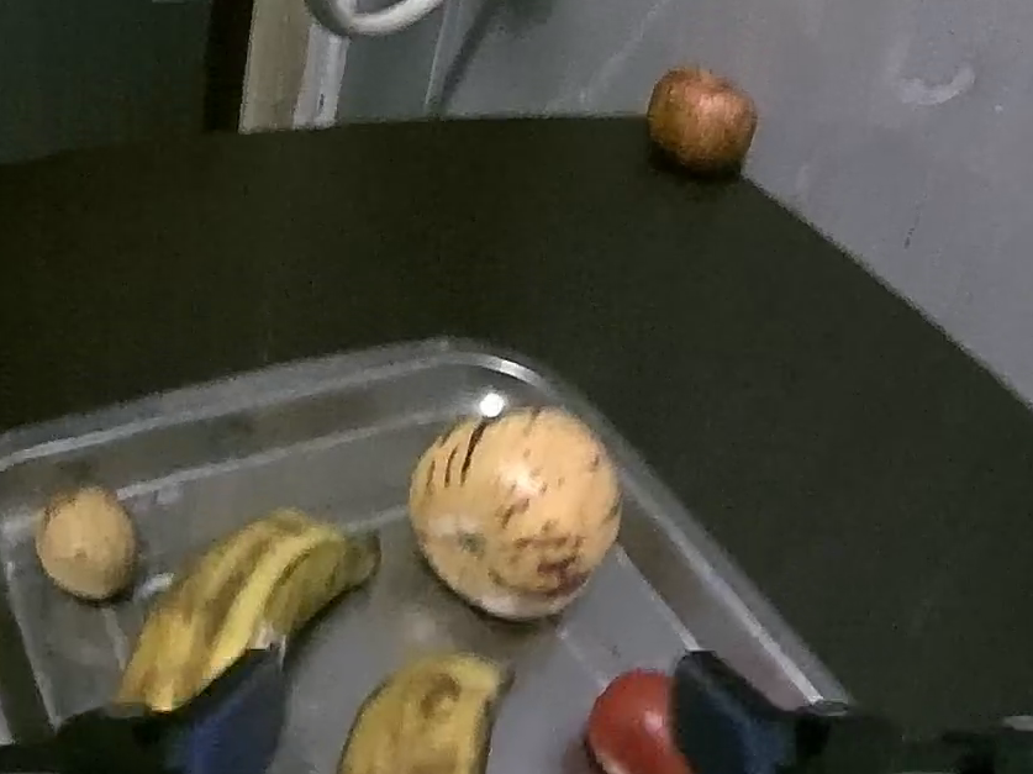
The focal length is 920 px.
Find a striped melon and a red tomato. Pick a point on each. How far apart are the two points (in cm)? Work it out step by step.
Striped melon: at (514, 507), depth ≈ 21.9 cm
Red tomato: at (636, 742), depth ≈ 20.5 cm
Difference in the image plane ≈ 6.2 cm
Depth difference = 21.9 - 20.5 = 1.4 cm
Straight-line distance = sqrt(difference in the image plane^2 + depth difference^2) = sqrt(6.2^2 + 1.4^2) = 6.4 cm
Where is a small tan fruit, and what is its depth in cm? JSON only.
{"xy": [84, 537], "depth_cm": 20.3}
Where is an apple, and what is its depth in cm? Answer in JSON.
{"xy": [700, 116], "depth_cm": 48.3}
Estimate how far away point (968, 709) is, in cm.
26.3
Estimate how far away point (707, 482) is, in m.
0.314
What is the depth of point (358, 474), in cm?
27.5
